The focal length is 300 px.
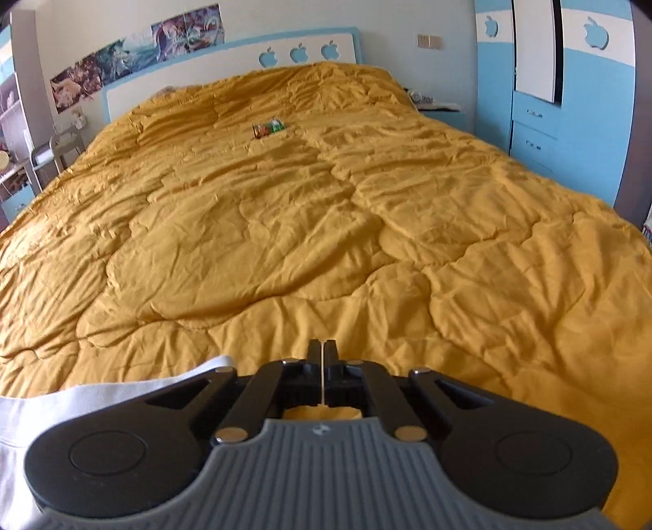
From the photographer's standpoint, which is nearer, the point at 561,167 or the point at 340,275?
the point at 340,275

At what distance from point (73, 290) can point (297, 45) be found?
5.185ft

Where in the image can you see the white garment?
(102, 394)

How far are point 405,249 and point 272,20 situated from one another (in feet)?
5.417

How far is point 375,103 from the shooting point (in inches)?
42.65

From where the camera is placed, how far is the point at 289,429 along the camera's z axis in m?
0.058

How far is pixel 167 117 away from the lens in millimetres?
1084

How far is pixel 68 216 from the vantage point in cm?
62.5

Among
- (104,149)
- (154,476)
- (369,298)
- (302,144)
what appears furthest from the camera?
(104,149)

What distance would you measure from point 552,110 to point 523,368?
147.5 centimetres

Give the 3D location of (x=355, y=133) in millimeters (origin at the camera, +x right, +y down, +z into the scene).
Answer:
(84, -363, 734)

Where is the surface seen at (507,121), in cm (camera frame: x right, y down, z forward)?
(104.9, -86.7, 135.8)

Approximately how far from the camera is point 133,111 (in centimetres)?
111.3

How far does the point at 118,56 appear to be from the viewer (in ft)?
3.642

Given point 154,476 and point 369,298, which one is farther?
point 369,298

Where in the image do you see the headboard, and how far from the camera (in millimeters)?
[228, 65], 1296 millimeters

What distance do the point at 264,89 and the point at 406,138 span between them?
83.6cm

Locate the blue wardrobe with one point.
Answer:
(571, 82)

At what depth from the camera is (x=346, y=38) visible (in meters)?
1.288

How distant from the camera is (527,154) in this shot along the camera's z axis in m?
1.284
